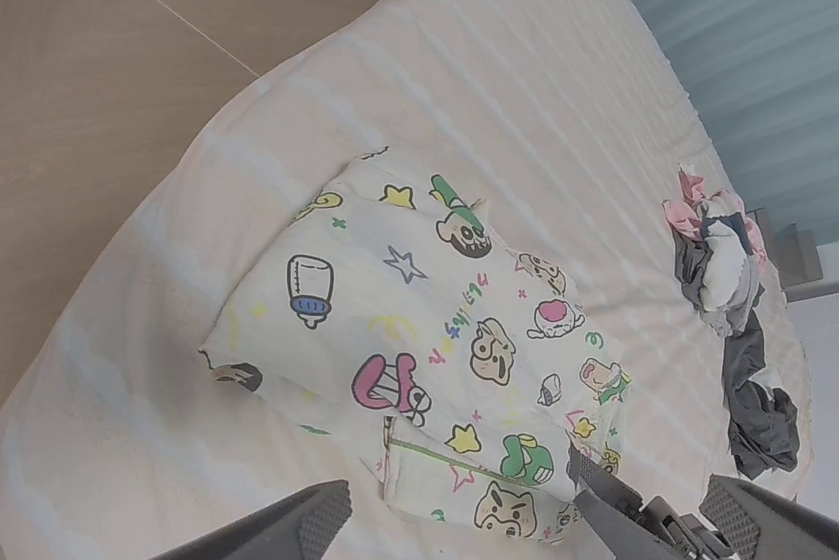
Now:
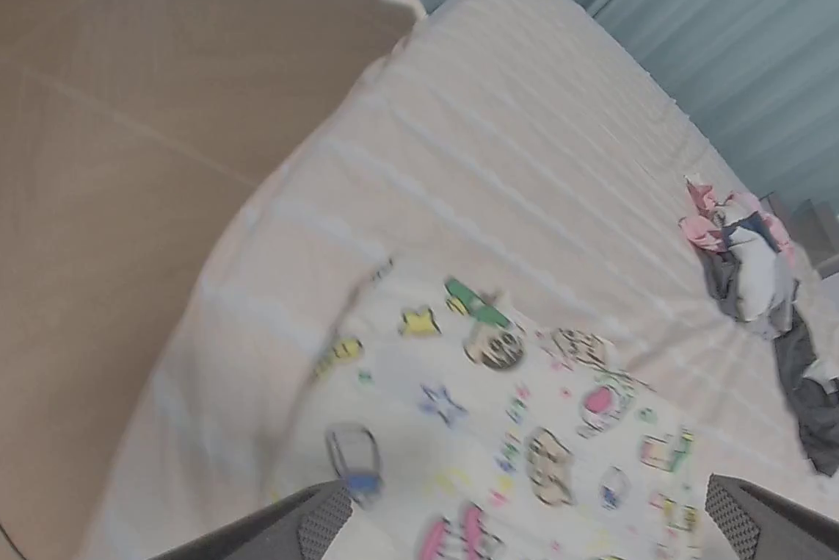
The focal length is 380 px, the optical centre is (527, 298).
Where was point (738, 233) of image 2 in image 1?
[716, 226]
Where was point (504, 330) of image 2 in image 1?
[477, 227]
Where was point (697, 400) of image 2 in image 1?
[643, 363]
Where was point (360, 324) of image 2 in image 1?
[344, 187]
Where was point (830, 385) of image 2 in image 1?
[771, 393]
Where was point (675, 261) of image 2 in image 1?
[650, 234]
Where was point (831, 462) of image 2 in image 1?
[754, 464]
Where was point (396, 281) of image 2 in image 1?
[386, 162]
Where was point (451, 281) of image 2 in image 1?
[437, 178]
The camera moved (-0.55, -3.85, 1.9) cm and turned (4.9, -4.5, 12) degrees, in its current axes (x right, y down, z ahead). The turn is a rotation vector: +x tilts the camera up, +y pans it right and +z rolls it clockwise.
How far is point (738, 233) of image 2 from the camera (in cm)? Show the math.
In image 1: (716, 226)
Lens distortion: too large to triangulate
Depth by eye: about 64.1 cm
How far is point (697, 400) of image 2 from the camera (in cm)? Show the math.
In image 1: (643, 363)
Lens distortion: too large to triangulate
Depth by eye: about 44.6 cm
